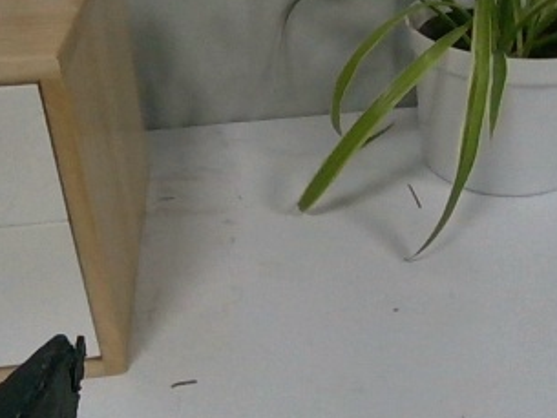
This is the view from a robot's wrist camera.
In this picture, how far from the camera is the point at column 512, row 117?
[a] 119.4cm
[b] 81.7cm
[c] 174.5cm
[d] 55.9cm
d
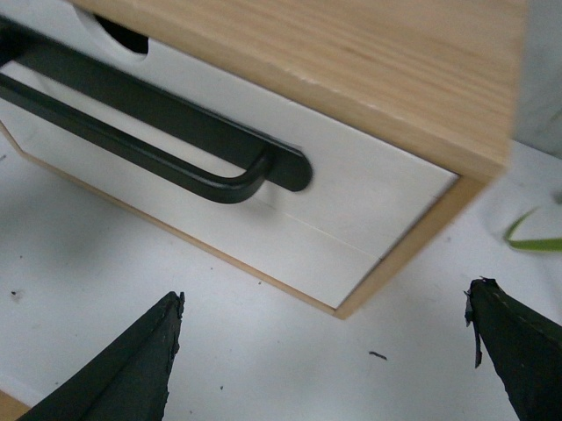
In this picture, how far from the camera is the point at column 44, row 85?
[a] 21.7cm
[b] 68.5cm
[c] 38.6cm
a
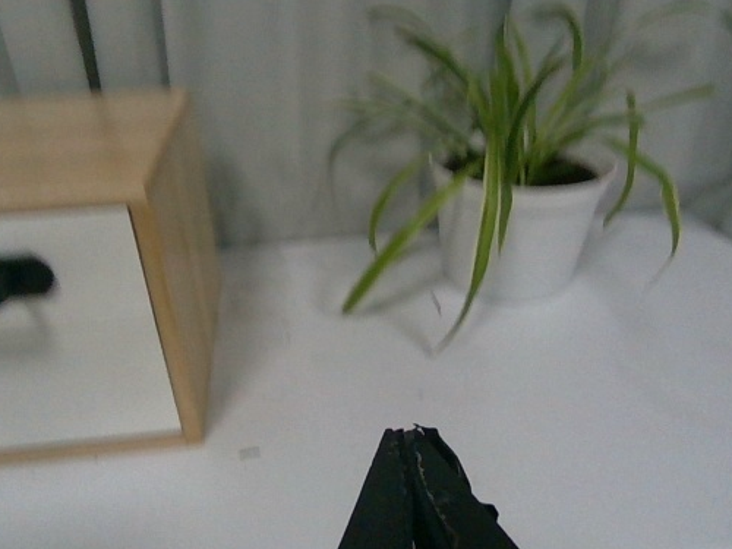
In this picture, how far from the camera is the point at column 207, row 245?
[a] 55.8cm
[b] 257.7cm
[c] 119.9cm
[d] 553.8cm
a
